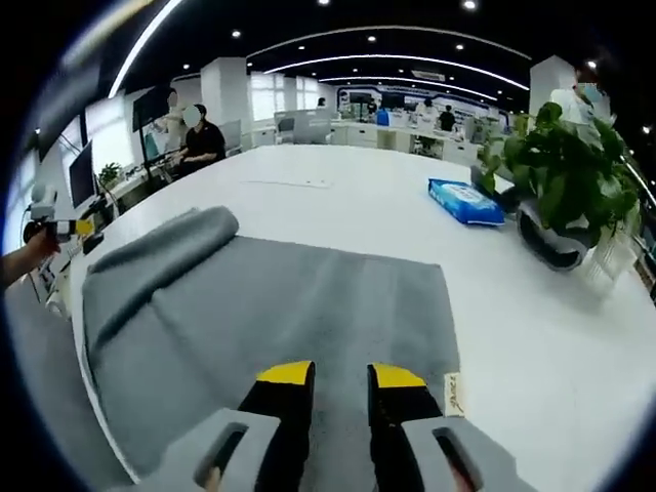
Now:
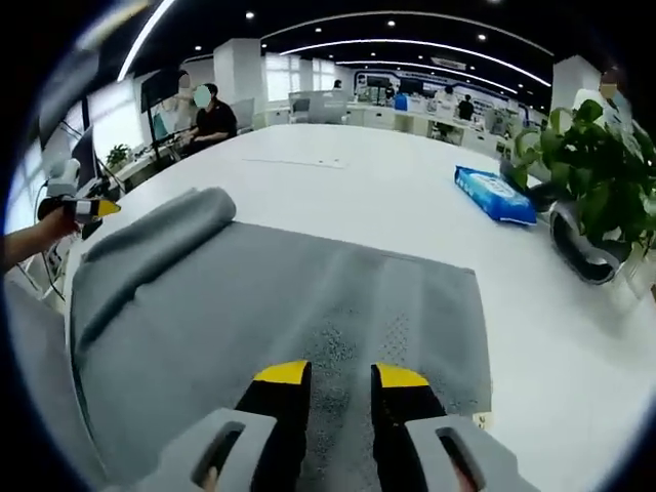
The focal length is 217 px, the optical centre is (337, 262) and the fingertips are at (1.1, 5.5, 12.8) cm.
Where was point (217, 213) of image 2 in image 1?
[222, 230]
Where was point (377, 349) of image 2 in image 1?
[362, 342]
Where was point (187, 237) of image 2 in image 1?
[193, 251]
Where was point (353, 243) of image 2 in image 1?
[339, 250]
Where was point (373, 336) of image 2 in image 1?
[358, 331]
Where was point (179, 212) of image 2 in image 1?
[183, 230]
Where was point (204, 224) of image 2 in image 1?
[210, 240]
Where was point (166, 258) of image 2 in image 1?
[173, 271]
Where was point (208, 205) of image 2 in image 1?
[212, 222]
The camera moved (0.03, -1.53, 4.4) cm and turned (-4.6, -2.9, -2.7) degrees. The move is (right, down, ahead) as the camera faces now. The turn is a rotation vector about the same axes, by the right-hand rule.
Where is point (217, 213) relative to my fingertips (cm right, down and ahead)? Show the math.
In image 1: (222, 230)
Lens distortion: noticeable, but triangulation still works here
With the camera's turn undone = (222, 230) rotated by (4.6, 2.9, 2.7) degrees = (236, 208)
Parallax in x = 236 − 217 = 19 px
Pixels from centre = 236 − 337 = -101 px
Depth = (focal length × move right − pixels from centre × move ahead) ÷ parallax = (217 × 0.03 − (-101) × 4.4) ÷ 19 = (6.51 − (-444.4)) ÷ 19 = 450.91 ÷ 19 = 23.7 cm
Right of the camera ≈ -15.0 cm
Down from the camera ≈ -6.2 cm
From the fingertips = (right, down, depth) − fingertips = (-15.0, -6.2, 23.7) − (1.1, 5.5, 12.8) = (-16.1, -11.7, 10.9) cm
Would the fingertips close on that exact spot? no
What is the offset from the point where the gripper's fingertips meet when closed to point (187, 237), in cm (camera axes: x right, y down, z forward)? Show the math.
In image 1: (193, 251)
Lens distortion: too large to triangulate
Estimated depth ≈ 21.4 cm
Right of the camera ≈ -18.1 cm
Down from the camera ≈ -3.1 cm
From the fingertips = (right, down, depth) − fingertips = (-18.1, -3.1, 21.4) − (1.1, 5.5, 12.8) = (-19.2, -8.6, 8.6) cm
Would the fingertips close on that exact spot? no
